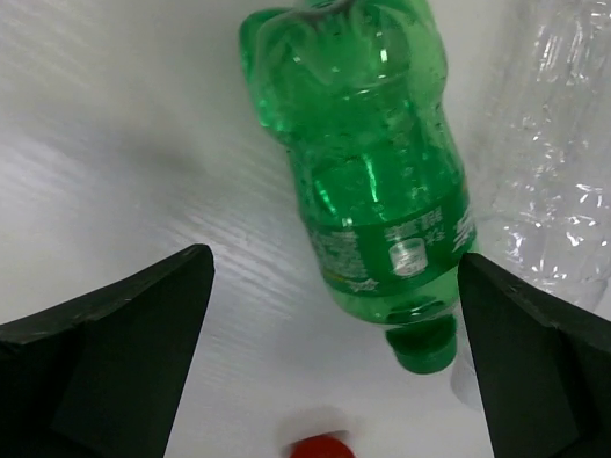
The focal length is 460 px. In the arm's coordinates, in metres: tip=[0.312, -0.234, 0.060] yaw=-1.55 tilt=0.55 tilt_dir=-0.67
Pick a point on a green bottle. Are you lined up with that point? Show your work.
Green bottle: pixel (369, 169)
Spot straight below the gripper: (332, 259)
Error right in the picture ≈ 0.010 m
Error up in the picture ≈ 0.033 m
Picture right, in the arm's axes = (cos(yaw), sin(yaw)) = (cos(-1.55), sin(-1.55)) = (0.021, -1.000)
Picture up, in the arm's axes = (-sin(yaw), cos(yaw)) = (1.000, 0.021)
Move = error right × picture right + error up × picture up = 0.010 × (0.021, -1.000) + 0.033 × (1.000, 0.021) = (0.033, -0.009) m
Target = tip + move = (0.312, -0.234) + (0.033, -0.009) = (0.345, -0.243) m
Distance to move = √(0.033² + (-0.009)²) = 0.034 m
Lined up (within 0.02 m)? 0.034 ≥ 0.02, so no
